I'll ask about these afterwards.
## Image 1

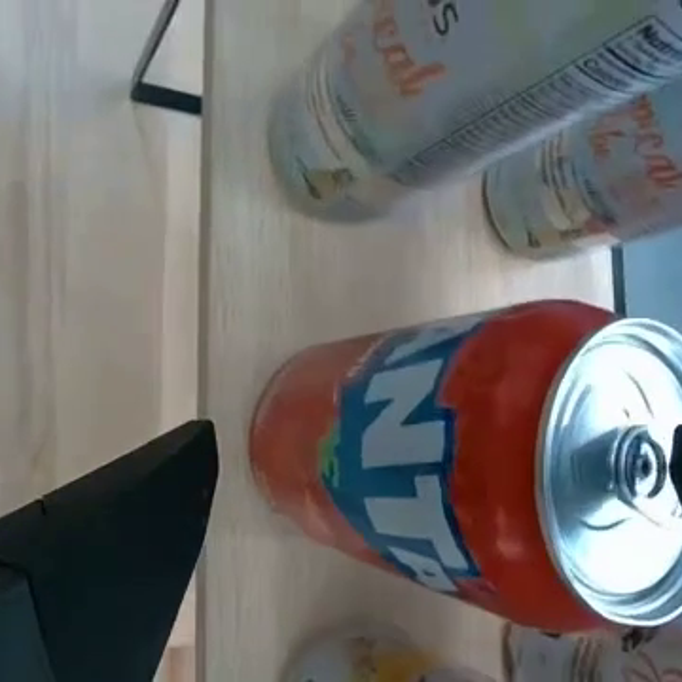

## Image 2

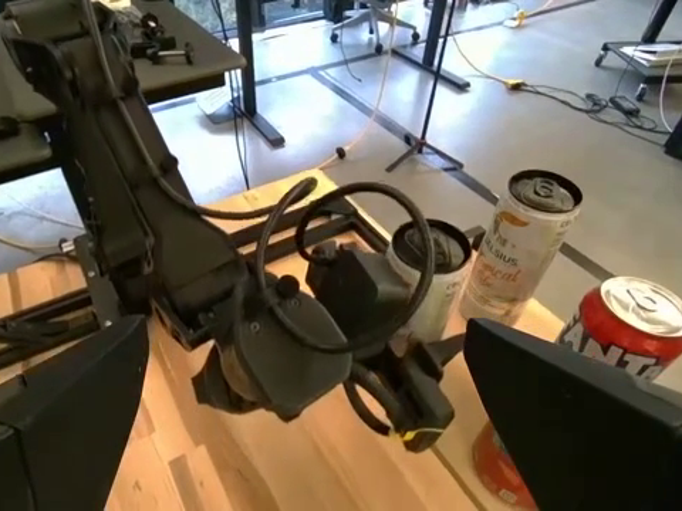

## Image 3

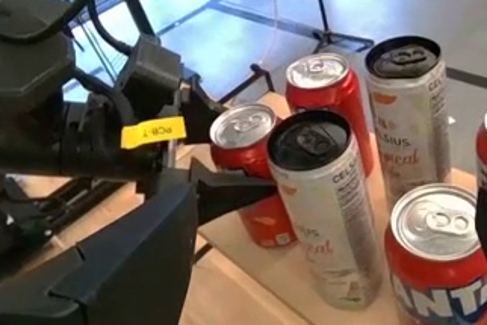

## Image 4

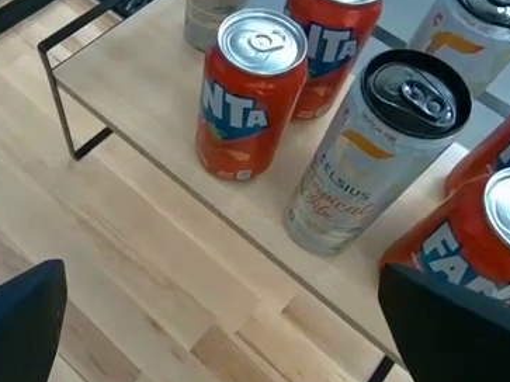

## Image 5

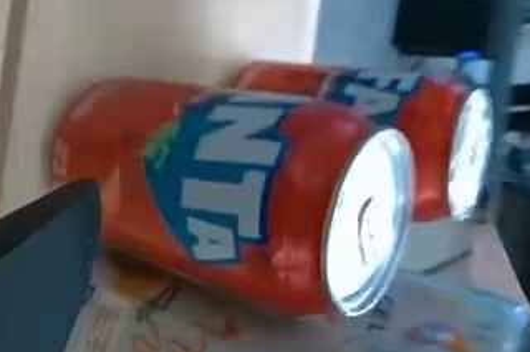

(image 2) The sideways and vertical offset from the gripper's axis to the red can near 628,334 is 230mm right and 104mm down.
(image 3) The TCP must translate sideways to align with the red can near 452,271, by 68mm right.
